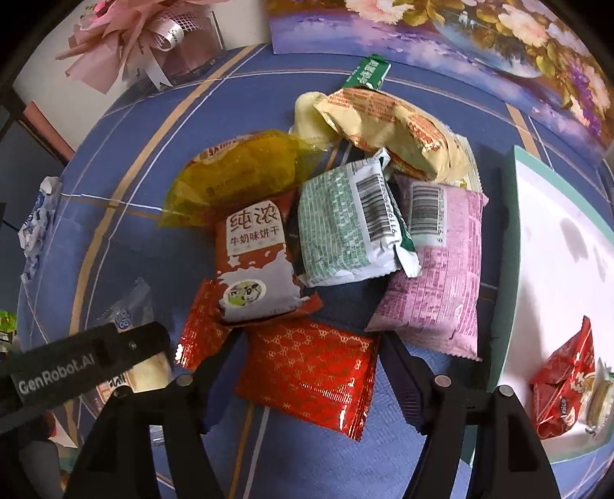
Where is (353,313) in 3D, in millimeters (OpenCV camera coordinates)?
(25, 26, 138)

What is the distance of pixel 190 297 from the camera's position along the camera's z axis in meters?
0.151

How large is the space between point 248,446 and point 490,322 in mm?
183

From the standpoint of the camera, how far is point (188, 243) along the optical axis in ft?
0.536

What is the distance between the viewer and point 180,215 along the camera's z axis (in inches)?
5.51

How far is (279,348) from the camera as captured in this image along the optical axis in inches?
4.65

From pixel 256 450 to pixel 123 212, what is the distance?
0.824 ft

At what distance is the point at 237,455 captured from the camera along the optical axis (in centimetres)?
11.8

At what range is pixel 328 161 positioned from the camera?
0.168m

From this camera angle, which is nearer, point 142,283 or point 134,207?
point 142,283

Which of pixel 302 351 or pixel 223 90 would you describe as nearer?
pixel 302 351

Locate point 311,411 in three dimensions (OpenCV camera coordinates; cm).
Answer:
(0.0, 7.4, 10.7)

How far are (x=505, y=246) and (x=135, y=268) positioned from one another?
0.996ft

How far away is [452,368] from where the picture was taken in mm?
120

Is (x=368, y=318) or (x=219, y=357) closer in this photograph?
(x=219, y=357)

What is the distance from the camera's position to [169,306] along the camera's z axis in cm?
15.1

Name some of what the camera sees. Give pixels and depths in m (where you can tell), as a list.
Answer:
- pink packet (438, 269)
- red gold-patterned packet (311, 369): 0.113 m
- yellow see-through bag (238, 180)
- beige packet (392, 127)
- green-white packet (342, 230)
- red snack bag (564, 384)

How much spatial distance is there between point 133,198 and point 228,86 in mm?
189
